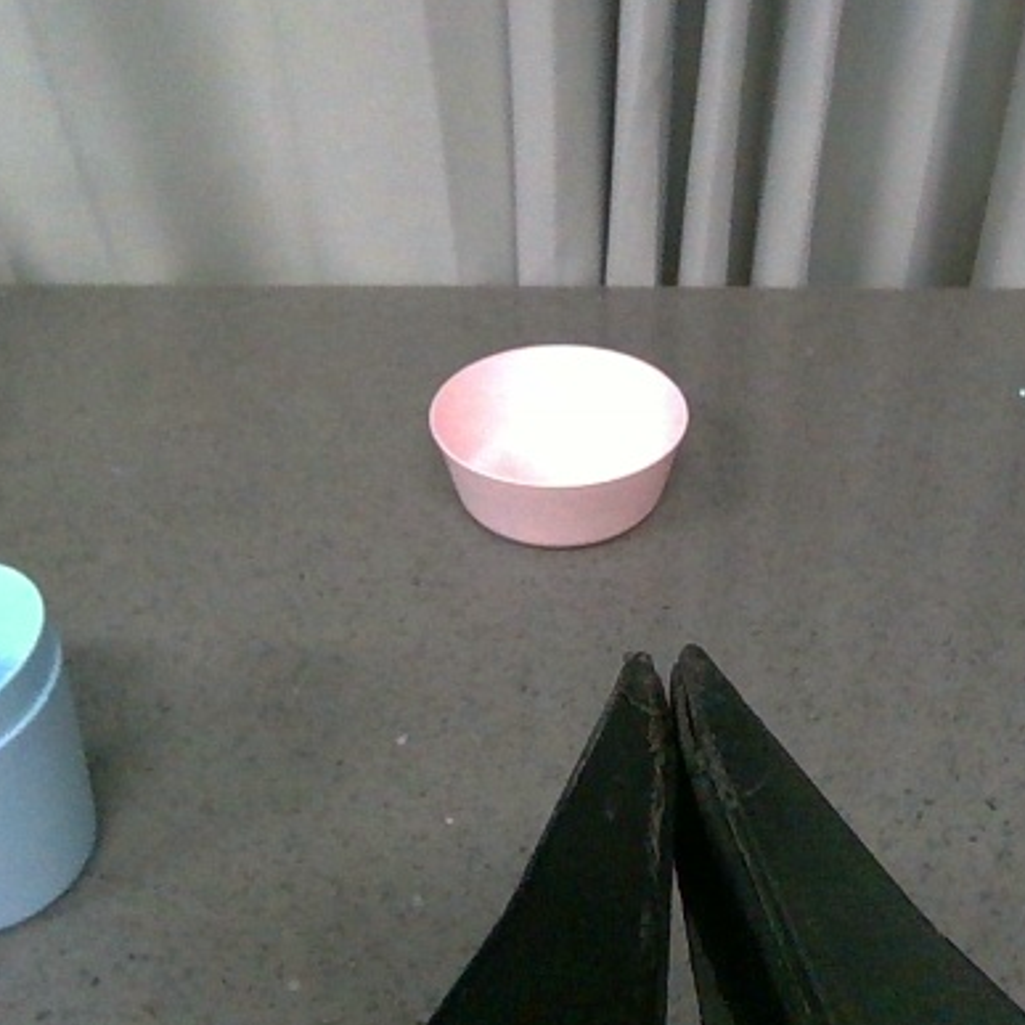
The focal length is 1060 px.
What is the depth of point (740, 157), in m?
0.675
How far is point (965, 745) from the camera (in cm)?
38.7
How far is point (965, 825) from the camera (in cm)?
35.9
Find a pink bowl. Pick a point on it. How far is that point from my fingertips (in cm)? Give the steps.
Where the fingertips would meet: at (660, 677), depth ≈ 10.0 cm
Pink bowl: at (557, 435), depth ≈ 54.6 cm
Ahead = object depth - fingertip depth = 54.6 - 10.0 = 44.6 cm
Right of the fingertips ≈ -1.8 cm
Down from the fingertips ≈ -2.5 cm
Total distance = √(ahead² + right² + down²) = √(44.6² + (-1.8)² + (-2.5)²) = 44.7 cm
